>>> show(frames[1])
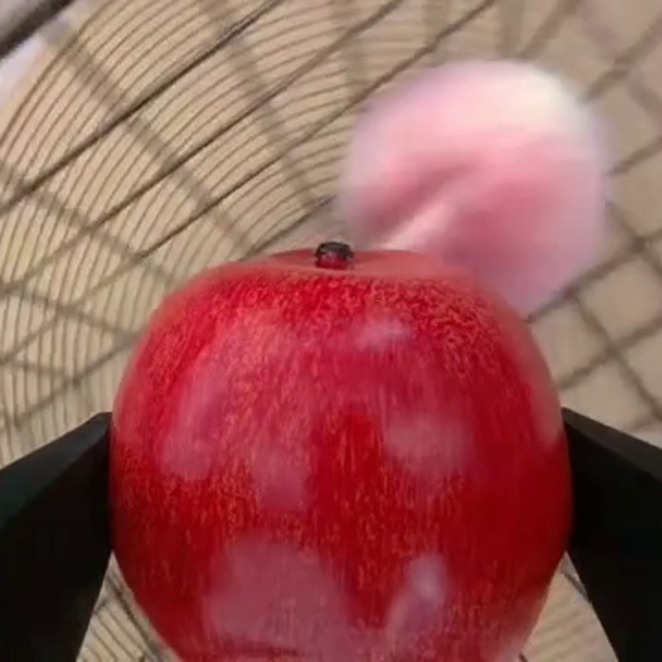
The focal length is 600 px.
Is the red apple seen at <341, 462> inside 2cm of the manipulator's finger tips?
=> Nope.
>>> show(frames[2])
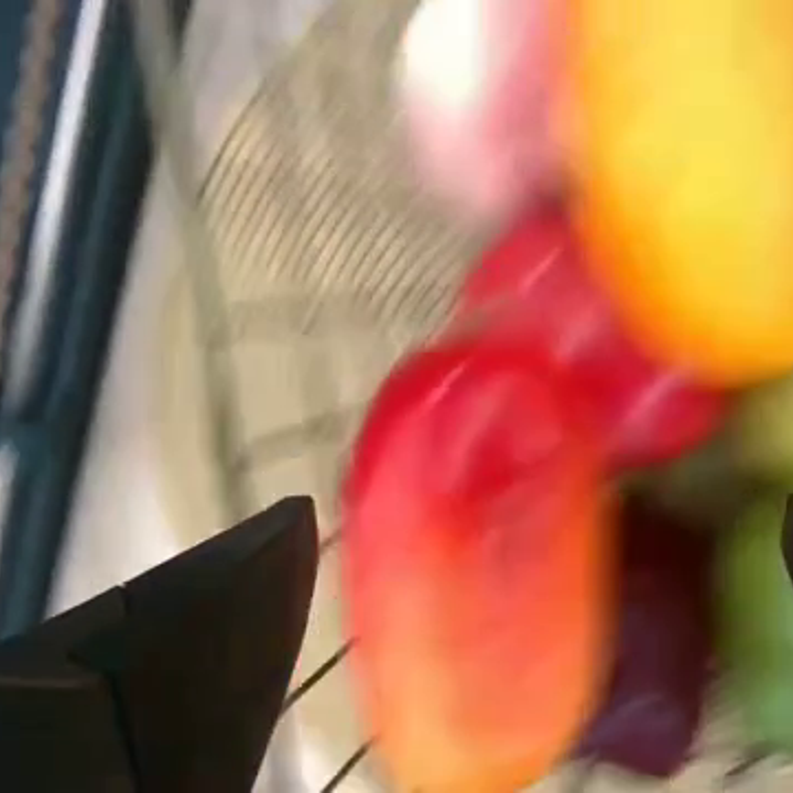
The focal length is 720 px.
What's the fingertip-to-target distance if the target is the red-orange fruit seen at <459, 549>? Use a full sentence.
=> The gap from the gripper tips to the red-orange fruit seen at <459, 549> is around 3.6cm.
